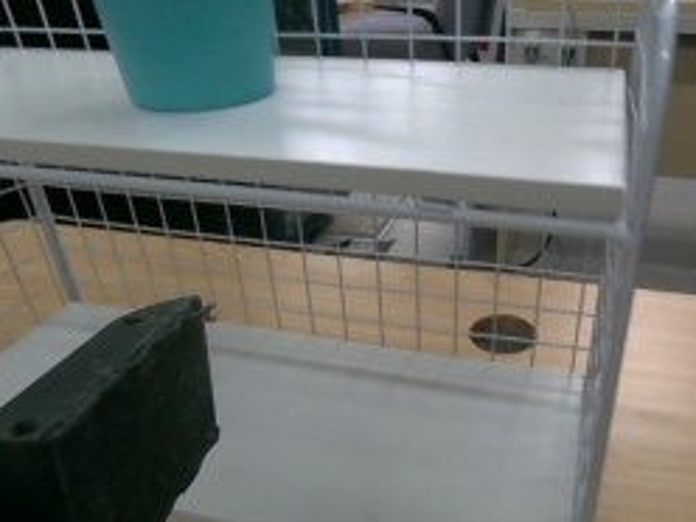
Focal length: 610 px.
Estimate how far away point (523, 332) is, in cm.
45.0
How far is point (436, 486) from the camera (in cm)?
31.2
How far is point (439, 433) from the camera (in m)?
0.344
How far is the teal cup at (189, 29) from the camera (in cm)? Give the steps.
True size ≈ 6.1 cm
Edge pixels: (105, 29), (273, 29)
Size in pixels = 273 - 105 = 168 px
Distance = focal length · true size / size in pixels = 610 · 6.1 / 168 = 22.1 cm
